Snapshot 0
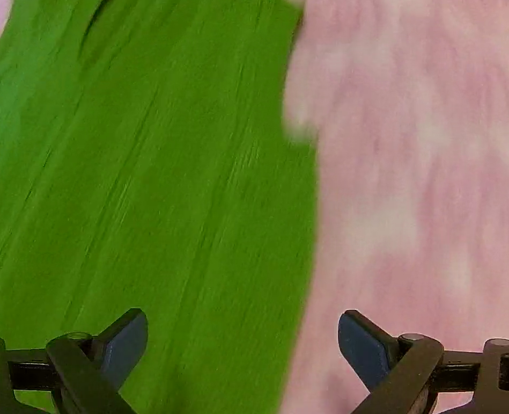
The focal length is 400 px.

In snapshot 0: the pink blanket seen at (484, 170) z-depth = 252 mm
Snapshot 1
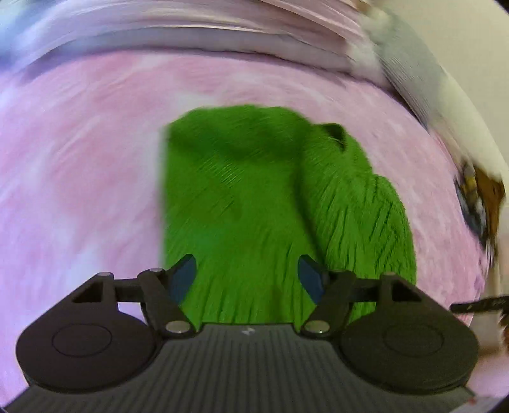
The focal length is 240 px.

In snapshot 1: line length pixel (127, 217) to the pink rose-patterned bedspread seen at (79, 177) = 68 mm
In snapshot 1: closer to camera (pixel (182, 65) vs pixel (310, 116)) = Pixel (182, 65)
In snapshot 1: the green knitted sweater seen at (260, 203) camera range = 235 mm
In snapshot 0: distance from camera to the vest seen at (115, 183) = 266 mm
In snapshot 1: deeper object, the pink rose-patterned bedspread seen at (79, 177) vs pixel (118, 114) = Pixel (118, 114)
